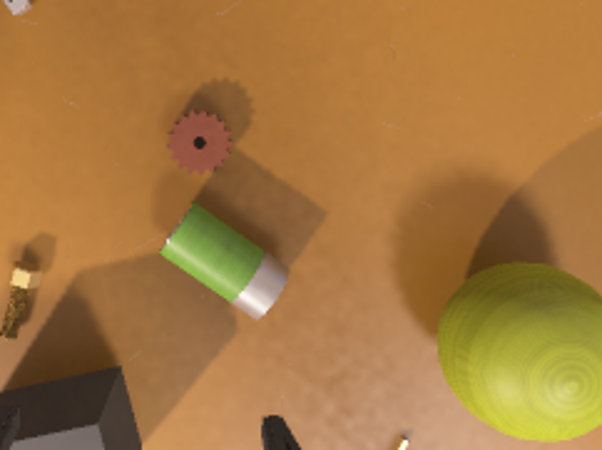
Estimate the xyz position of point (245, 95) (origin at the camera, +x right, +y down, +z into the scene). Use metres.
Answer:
(-0.024, -0.056, 0.281)

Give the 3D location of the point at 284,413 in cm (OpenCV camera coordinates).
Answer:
(-0.9, 8.5, 31.1)

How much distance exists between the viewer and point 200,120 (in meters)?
0.27

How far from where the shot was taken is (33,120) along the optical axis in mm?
273

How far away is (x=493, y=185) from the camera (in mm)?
300

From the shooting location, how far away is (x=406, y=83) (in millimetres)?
287

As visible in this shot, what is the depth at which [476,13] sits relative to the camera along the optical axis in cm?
28.5

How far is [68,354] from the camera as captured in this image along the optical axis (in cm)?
29.5

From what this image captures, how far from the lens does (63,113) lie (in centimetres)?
27.3

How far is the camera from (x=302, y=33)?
10.95 inches
